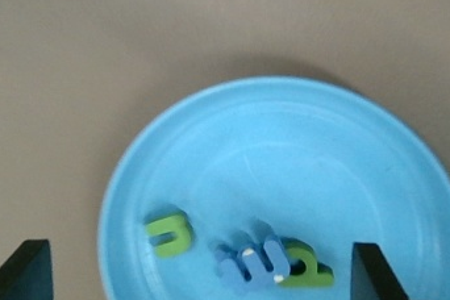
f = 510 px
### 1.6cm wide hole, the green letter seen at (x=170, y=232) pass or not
No.

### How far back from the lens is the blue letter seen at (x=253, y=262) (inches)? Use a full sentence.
Along the camera's viewing axis, the blue letter seen at (x=253, y=262) is 11.2in out.

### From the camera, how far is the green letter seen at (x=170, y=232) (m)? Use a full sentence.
The depth of the green letter seen at (x=170, y=232) is 0.299m.

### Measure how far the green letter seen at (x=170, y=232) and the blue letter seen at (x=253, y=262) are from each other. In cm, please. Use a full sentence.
The distance from the green letter seen at (x=170, y=232) to the blue letter seen at (x=253, y=262) is 5.2cm.

